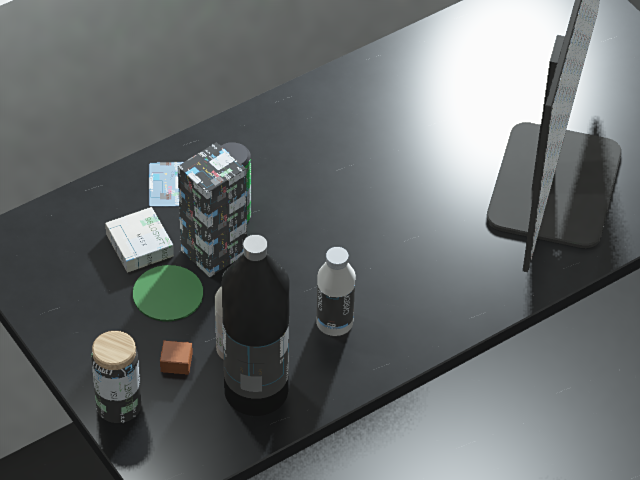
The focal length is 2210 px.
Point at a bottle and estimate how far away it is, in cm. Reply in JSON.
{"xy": [255, 330], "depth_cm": 285.9}
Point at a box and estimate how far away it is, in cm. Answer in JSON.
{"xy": [212, 208], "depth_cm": 305.1}
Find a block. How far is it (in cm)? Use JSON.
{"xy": [176, 357], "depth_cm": 303.1}
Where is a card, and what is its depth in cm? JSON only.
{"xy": [163, 184], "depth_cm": 327.0}
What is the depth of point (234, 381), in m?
2.960
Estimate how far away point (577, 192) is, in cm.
326.3
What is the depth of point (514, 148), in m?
3.317
